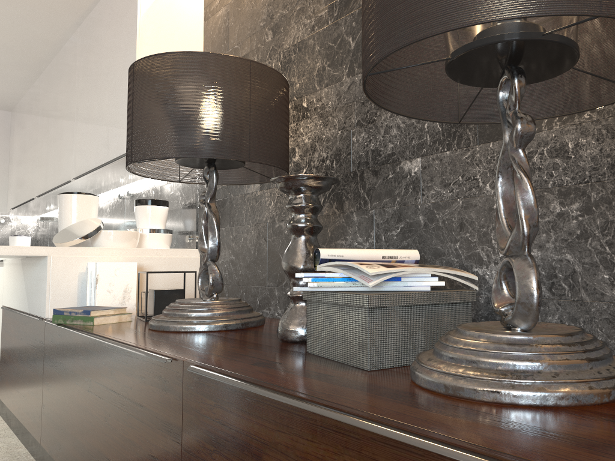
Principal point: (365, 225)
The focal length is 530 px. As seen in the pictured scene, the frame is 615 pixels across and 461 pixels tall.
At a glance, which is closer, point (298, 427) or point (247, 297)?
point (298, 427)

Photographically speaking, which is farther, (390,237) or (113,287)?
(113,287)

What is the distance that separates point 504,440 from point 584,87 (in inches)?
35.6

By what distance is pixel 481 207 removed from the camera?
148 centimetres

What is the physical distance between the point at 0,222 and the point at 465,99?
585 cm

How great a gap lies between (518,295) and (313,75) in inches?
56.4

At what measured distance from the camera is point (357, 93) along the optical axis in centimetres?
190

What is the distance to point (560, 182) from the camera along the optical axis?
1310 millimetres

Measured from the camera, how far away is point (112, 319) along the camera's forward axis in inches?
81.9

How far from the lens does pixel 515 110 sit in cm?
102

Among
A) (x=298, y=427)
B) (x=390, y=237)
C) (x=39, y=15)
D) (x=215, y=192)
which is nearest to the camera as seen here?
(x=298, y=427)

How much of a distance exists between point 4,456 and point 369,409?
261 cm

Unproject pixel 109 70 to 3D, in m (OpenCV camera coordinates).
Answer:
(-1.44, -0.87, 2.96)

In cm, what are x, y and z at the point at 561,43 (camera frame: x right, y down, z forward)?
(35, -33, 95)

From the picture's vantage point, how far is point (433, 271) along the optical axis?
1.24 meters

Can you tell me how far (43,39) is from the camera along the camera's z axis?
146 inches

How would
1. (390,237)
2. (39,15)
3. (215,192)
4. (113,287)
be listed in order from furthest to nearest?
1. (39,15)
2. (113,287)
3. (215,192)
4. (390,237)

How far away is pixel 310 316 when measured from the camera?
1327 mm

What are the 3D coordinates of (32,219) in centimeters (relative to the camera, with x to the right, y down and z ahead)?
(-362, -6, 573)

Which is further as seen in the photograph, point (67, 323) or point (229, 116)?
point (67, 323)

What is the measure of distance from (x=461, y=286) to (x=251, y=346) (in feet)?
2.01

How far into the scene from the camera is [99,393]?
1.69 meters

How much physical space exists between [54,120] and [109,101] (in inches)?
52.5
